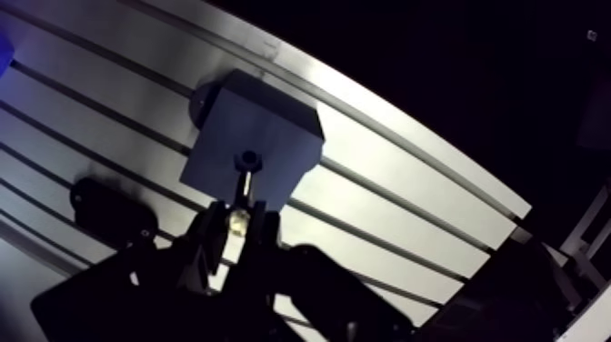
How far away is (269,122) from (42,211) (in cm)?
30.9

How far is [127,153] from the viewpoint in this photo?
0.966 ft

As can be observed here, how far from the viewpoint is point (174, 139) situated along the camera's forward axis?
294mm

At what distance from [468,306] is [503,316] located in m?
0.29

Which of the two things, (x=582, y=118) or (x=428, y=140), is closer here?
(x=428, y=140)

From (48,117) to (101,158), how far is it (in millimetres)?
72

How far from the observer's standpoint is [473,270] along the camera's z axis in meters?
0.38

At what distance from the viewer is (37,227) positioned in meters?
0.33

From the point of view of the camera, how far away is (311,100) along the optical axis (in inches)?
11.02

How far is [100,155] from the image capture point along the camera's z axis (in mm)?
295

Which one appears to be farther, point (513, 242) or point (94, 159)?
point (513, 242)

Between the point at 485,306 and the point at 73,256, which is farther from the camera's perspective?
the point at 485,306

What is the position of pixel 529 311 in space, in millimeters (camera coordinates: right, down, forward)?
(1336, 770, 1619)

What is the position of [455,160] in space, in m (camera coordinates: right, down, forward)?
(0.146, -0.019, 0.309)

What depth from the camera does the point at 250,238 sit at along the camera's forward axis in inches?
5.39

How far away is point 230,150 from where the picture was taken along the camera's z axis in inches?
8.82

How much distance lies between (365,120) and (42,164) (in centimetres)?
33.3
